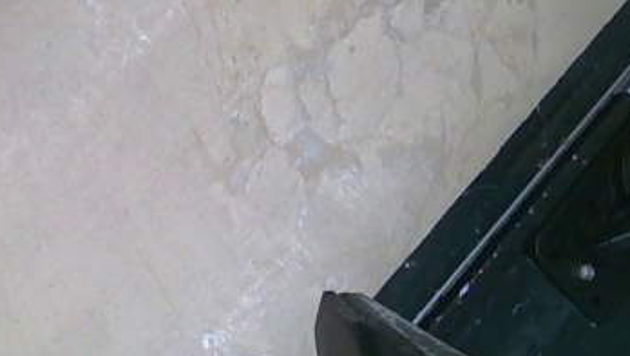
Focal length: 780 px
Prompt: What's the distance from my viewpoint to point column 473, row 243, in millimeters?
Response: It's about 490mm away.

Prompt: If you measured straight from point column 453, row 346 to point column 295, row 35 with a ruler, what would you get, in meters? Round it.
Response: Around 0.20m.

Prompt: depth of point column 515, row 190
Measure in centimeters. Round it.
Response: 51cm.

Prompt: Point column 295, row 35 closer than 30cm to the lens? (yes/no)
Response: no

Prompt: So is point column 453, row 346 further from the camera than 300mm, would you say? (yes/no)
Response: yes

